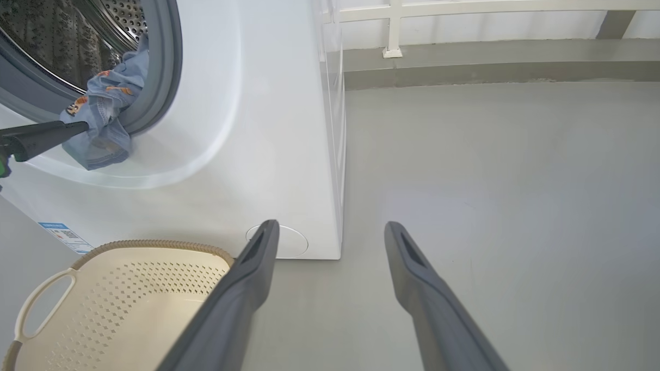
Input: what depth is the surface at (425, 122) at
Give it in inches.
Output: About 31.2 in.
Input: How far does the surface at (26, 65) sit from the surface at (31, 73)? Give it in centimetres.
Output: Somewhere around 1.2 cm.
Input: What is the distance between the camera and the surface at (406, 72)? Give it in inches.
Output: The camera is 35.5 in from the surface at (406, 72).
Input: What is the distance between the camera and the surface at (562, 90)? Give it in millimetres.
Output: Around 838 mm.
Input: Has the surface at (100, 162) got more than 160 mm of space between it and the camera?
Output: Yes.
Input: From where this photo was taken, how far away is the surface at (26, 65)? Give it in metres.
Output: About 0.339 m.
